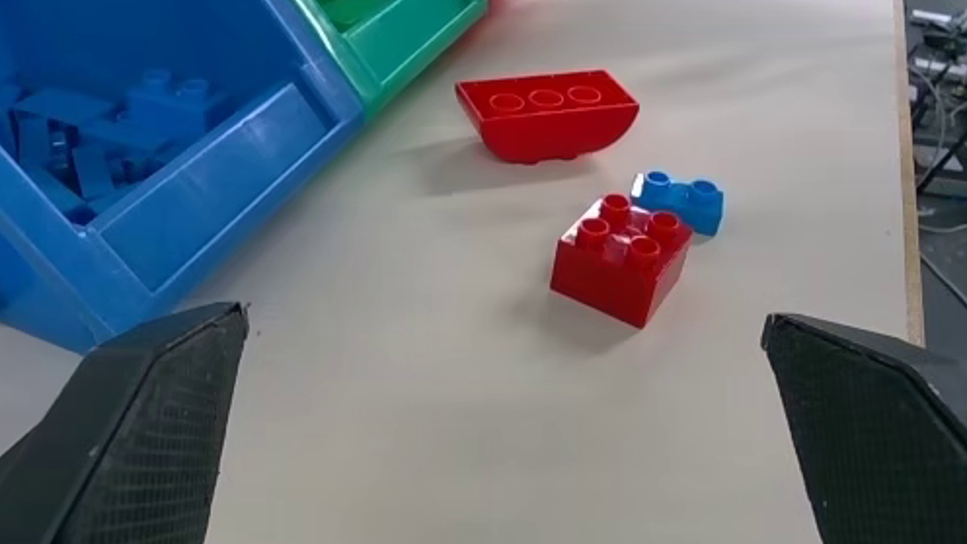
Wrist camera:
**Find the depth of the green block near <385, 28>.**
28.7 centimeters

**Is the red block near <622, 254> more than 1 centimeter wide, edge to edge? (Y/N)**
Y

